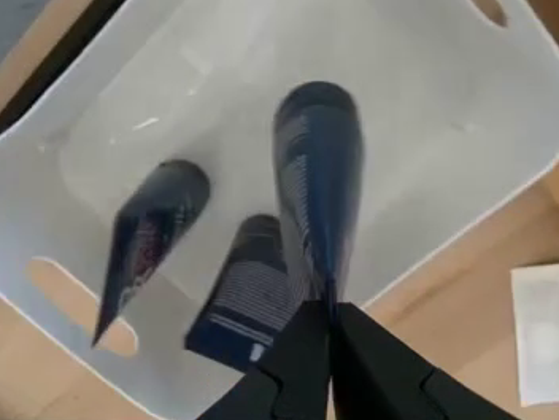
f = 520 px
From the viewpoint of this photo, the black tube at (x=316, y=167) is 124 mm away.
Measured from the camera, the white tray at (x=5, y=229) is 208 mm away.
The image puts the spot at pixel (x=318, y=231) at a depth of 112 mm.
